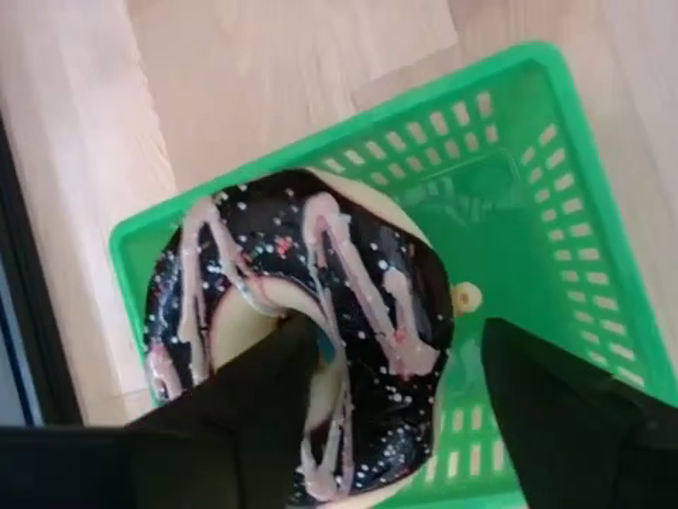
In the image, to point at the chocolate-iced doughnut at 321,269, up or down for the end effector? Up
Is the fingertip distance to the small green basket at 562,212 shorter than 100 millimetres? Yes
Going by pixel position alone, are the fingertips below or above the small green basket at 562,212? Below
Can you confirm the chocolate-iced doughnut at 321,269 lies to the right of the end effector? No
